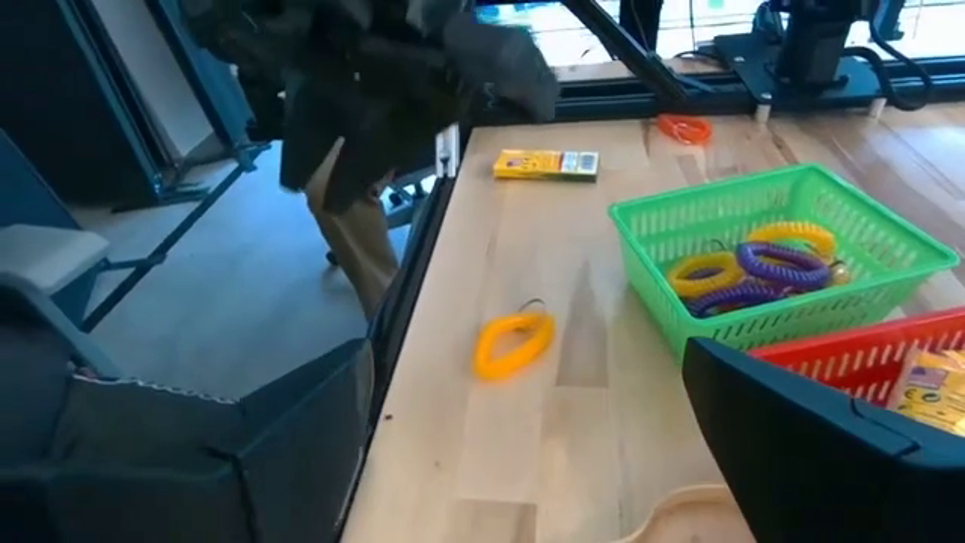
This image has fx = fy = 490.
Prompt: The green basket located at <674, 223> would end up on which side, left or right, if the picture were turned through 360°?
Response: right

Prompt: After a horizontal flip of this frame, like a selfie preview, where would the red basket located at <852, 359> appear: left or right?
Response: left

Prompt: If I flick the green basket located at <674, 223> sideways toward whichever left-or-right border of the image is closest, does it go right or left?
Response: right

